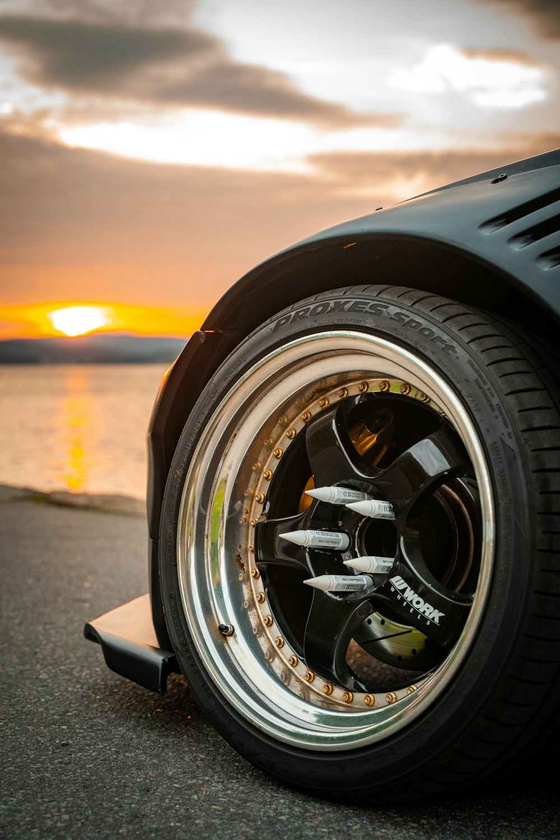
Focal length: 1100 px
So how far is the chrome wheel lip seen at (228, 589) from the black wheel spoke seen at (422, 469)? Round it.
Approx. 1 ft.

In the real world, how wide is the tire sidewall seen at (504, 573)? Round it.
Approx. 2 ft.

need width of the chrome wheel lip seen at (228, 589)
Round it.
Approx. 2 ft.

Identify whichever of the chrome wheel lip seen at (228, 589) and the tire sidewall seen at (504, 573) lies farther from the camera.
The chrome wheel lip.

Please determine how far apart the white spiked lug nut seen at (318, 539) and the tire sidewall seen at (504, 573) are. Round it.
Approx. 1 ft.

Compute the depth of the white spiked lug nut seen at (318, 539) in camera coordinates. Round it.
Approx. 5 ft.

